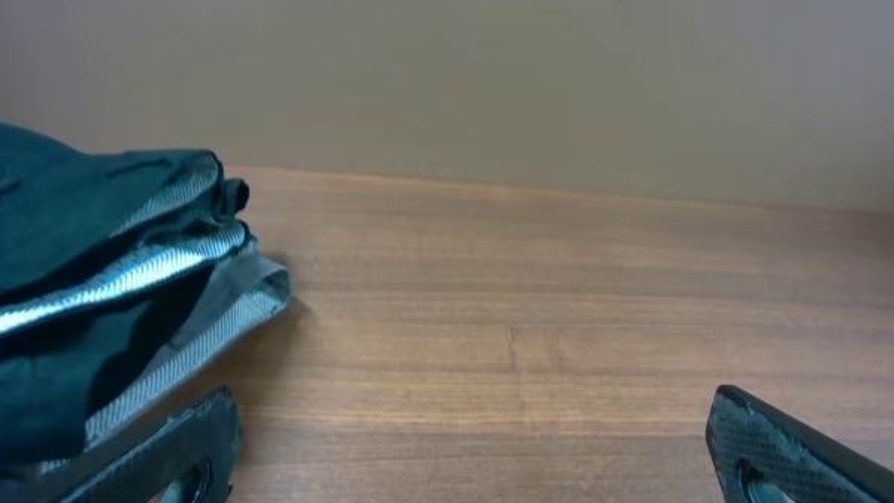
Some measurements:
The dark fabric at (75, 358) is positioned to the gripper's left.
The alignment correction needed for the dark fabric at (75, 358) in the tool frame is 14.5 cm left and 4.3 cm down.
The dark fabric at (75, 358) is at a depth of 17.4 cm.
